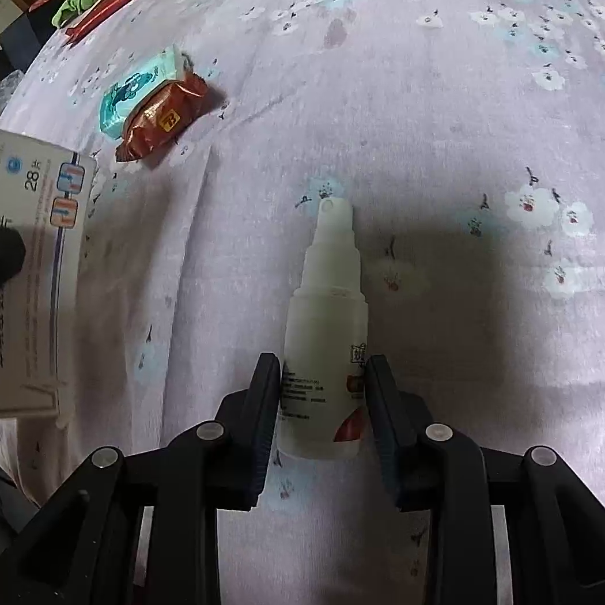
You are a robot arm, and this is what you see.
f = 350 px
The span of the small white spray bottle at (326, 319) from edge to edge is 28 mm.
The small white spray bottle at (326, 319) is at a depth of 115 mm.
